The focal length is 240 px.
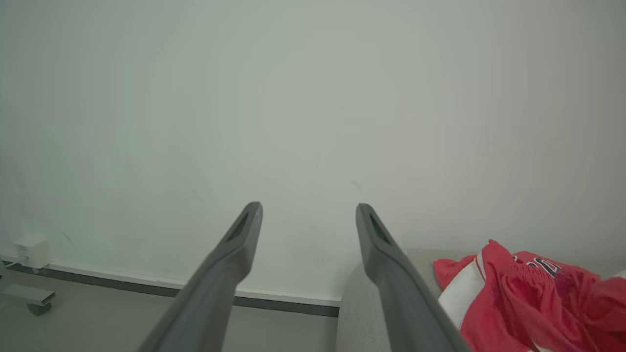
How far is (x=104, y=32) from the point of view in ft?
1.758

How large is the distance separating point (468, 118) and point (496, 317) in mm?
427

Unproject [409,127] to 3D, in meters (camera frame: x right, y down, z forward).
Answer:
(0.228, -0.151, 0.532)

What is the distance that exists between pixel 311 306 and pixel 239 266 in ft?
2.400

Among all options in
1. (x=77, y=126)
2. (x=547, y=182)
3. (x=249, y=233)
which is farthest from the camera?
(x=77, y=126)

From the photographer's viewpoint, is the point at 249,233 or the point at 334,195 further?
the point at 334,195

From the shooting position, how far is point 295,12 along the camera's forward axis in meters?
0.481

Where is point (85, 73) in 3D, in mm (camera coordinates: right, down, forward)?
(-556, -303, 575)

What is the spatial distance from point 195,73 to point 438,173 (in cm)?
61.6

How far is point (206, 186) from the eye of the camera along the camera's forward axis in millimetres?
641

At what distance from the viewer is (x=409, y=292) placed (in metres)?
0.067

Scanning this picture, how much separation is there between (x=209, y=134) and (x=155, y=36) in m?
0.241

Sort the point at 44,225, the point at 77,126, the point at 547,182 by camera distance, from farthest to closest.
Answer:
the point at 44,225 → the point at 77,126 → the point at 547,182

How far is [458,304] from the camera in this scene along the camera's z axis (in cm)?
29.5

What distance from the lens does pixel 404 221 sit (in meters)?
0.609

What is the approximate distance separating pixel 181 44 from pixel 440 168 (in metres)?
0.657

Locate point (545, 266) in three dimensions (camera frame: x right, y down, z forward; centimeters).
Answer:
(30.2, 9.2, 28.5)

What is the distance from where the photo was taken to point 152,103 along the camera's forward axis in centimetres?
58.1

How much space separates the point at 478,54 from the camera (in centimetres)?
46.6

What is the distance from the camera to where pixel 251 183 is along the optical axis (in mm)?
622

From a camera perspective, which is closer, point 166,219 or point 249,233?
point 249,233

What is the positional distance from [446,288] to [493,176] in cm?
37.1

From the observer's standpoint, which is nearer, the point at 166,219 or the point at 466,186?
the point at 466,186
